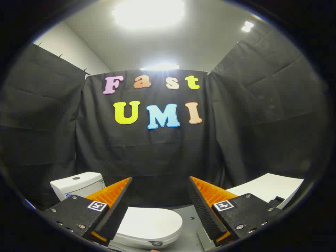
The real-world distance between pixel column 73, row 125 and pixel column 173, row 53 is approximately 283.7cm.
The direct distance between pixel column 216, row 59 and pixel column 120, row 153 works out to 328.6cm.
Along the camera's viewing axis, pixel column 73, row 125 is 99.9cm out.
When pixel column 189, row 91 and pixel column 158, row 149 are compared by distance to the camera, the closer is pixel column 158, row 149.
